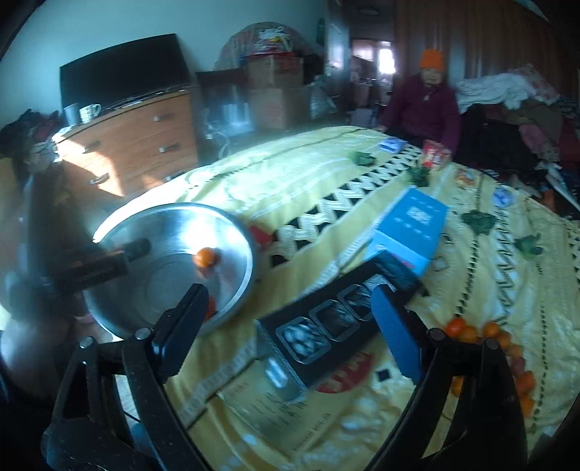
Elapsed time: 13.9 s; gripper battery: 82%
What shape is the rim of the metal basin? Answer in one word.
Round
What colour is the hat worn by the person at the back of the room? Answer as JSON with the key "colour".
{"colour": "orange"}
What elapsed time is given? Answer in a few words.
13.9 s
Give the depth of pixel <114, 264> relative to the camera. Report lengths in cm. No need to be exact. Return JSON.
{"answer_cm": 13}
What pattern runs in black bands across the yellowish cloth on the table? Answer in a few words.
Black and white zigzags
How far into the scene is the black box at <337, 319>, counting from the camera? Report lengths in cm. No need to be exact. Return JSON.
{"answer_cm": 18}
